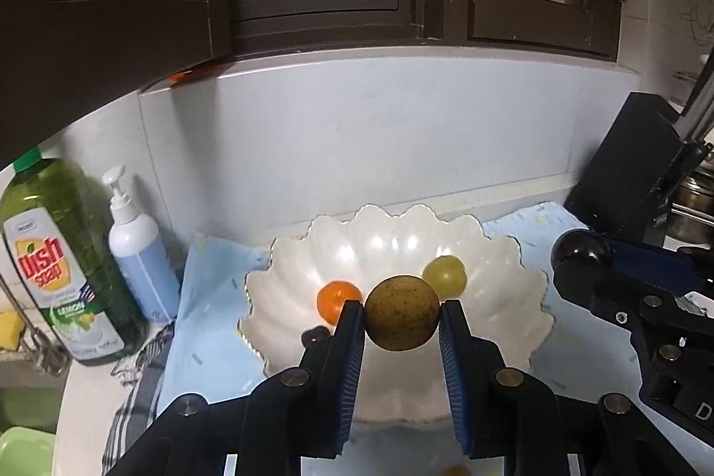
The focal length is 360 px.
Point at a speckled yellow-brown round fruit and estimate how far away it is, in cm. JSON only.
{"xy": [404, 302], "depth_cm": 11.4}
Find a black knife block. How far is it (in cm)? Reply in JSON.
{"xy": [621, 194], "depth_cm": 44.0}
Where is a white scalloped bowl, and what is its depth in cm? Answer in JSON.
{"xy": [374, 247], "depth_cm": 42.8}
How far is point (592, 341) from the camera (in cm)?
33.0
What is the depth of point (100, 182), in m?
0.293
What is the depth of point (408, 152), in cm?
43.6
